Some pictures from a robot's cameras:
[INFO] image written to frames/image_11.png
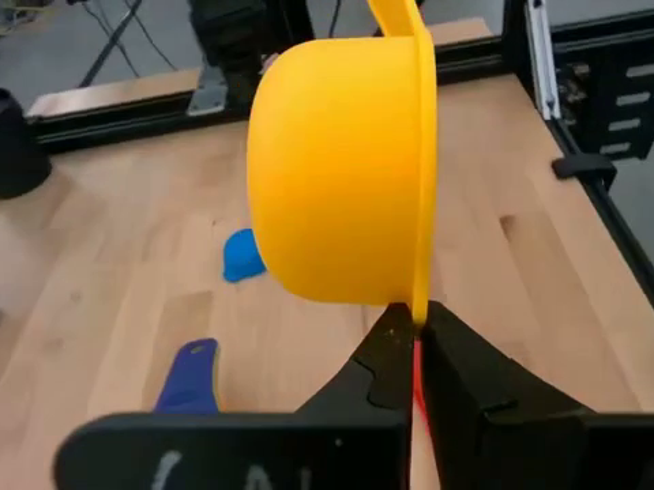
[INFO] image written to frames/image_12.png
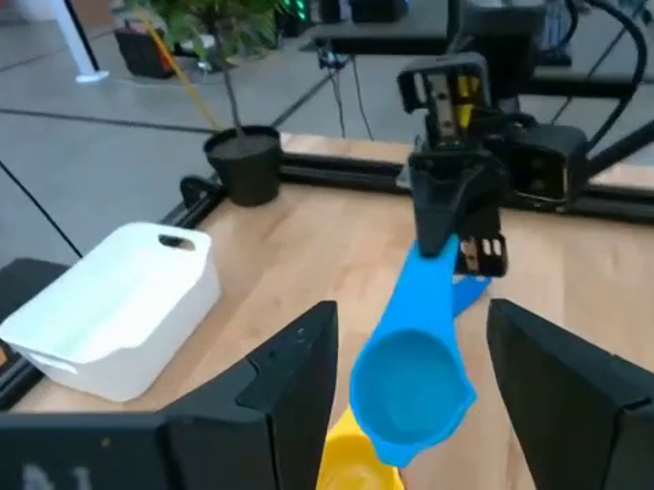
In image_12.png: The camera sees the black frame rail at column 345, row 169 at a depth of 766 millimeters.
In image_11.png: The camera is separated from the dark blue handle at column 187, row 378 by 312 millimeters.
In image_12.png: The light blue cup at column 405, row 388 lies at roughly 237 millimeters from the camera.
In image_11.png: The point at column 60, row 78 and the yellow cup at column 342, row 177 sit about 3580 millimeters from each other.
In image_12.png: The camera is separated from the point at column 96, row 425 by 37 millimeters.
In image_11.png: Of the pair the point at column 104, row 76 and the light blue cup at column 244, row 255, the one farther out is the point at column 104, row 76.
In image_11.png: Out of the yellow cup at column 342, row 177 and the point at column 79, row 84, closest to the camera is the yellow cup at column 342, row 177.
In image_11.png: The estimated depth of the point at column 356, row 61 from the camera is 97 millimeters.
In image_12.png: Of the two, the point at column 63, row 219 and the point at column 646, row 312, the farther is the point at column 63, row 219.
